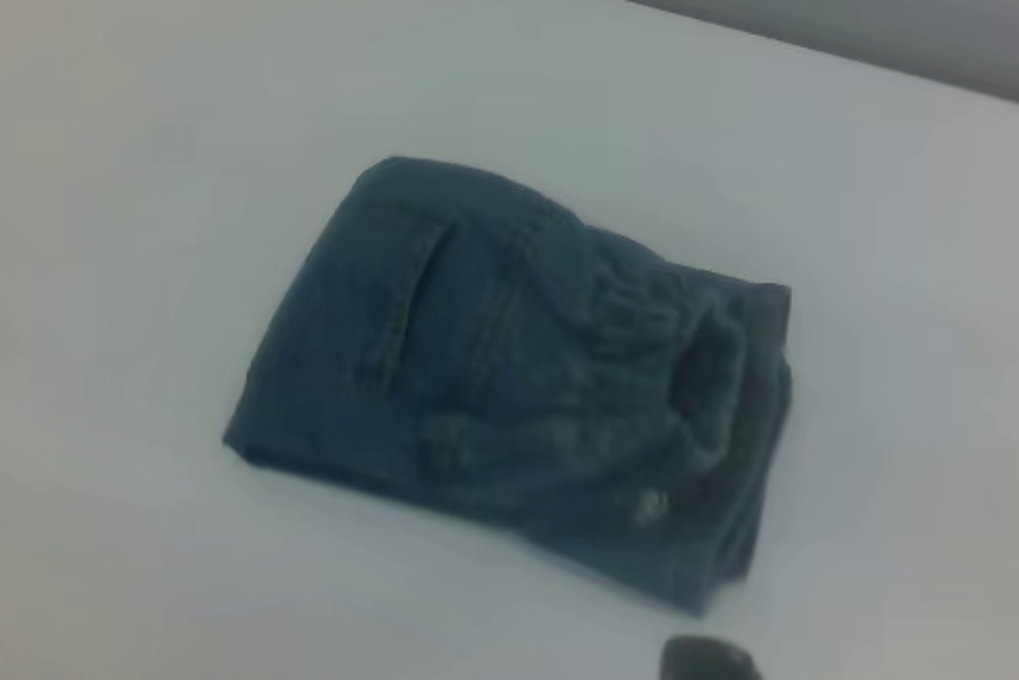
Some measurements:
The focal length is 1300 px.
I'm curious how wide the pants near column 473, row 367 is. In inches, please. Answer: About 6.4 inches.
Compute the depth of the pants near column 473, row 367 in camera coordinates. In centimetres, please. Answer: About 66.6 centimetres.
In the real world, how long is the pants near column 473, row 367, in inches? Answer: About 10.6 inches.
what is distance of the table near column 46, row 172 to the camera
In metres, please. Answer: About 0.825 metres.
